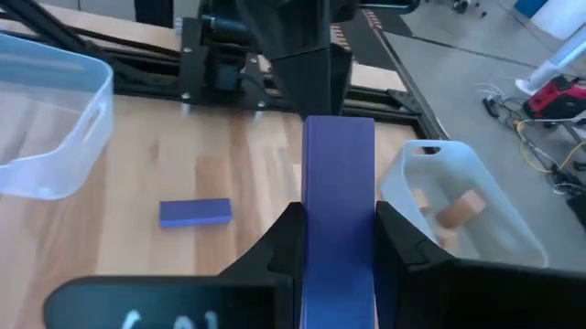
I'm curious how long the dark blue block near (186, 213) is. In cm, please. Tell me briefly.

About 7.3cm, I think.

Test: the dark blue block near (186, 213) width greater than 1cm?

yes

